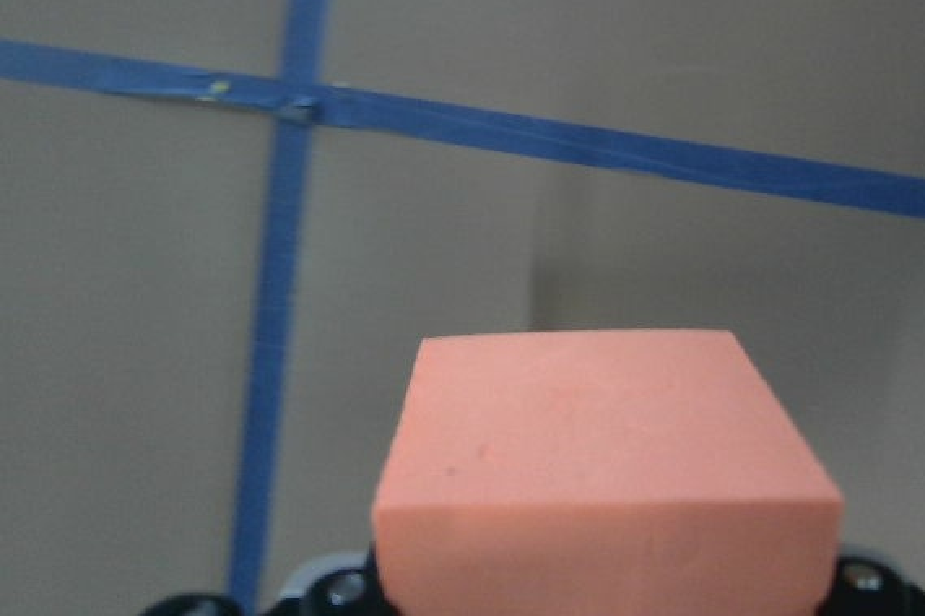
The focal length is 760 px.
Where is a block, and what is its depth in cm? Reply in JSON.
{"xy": [615, 473], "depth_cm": 11.0}
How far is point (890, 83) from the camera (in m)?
0.185
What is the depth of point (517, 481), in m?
0.109
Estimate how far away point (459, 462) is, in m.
0.113
